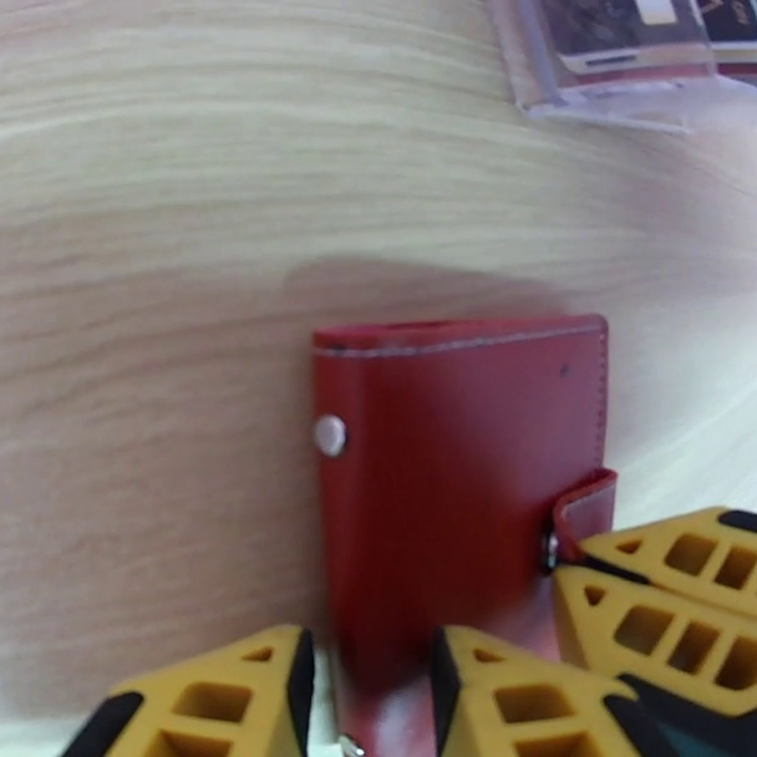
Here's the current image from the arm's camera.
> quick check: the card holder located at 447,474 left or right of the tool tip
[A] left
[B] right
[B]
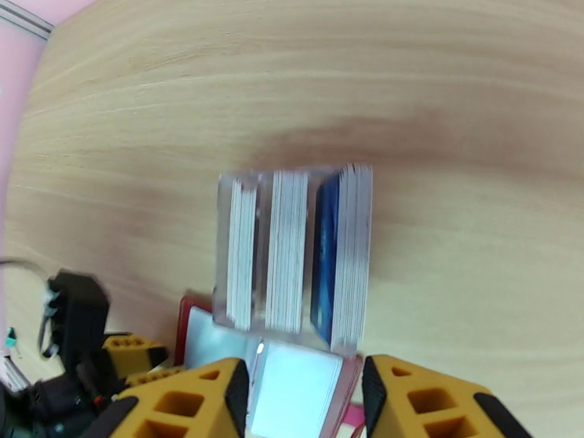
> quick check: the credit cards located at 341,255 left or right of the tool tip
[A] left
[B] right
[B]
